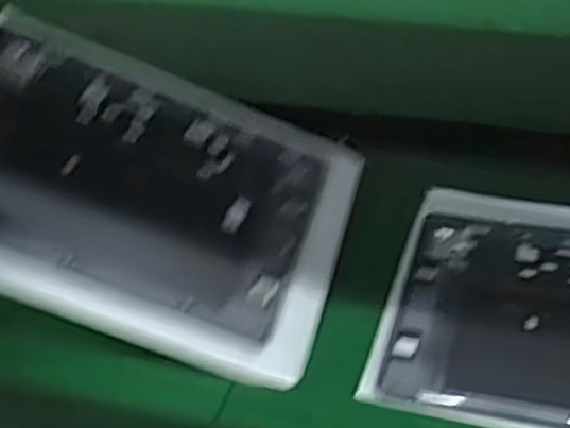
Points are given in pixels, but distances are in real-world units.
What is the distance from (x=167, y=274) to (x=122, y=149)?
101mm

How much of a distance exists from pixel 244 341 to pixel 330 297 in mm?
69

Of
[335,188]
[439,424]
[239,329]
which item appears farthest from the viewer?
[335,188]

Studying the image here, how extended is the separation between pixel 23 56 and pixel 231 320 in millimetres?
249

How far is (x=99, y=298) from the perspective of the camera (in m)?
0.546

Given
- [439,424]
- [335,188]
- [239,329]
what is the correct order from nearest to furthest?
1. [439,424]
2. [239,329]
3. [335,188]

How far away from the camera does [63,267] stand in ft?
1.772

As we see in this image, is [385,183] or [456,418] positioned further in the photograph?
[385,183]

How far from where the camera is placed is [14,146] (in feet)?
1.846

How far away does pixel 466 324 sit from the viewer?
21.80 inches

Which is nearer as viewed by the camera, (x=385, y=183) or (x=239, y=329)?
(x=239, y=329)

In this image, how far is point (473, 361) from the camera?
0.532 metres

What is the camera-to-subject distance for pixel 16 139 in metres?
0.568

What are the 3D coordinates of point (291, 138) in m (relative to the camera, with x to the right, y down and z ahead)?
(0.005, -0.058, 0.650)

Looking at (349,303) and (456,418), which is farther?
(349,303)

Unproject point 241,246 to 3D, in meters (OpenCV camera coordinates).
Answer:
(-0.030, 0.023, 0.597)

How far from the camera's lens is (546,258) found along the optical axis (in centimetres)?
59.3

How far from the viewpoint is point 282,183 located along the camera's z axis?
63.1 cm

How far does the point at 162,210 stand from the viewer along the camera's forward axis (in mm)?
592

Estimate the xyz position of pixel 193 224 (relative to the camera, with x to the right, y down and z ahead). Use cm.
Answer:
(-6.3, 0.8, 59.5)

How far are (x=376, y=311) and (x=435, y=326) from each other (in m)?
0.043

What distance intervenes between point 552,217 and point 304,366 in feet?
0.753

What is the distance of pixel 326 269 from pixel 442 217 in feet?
0.346
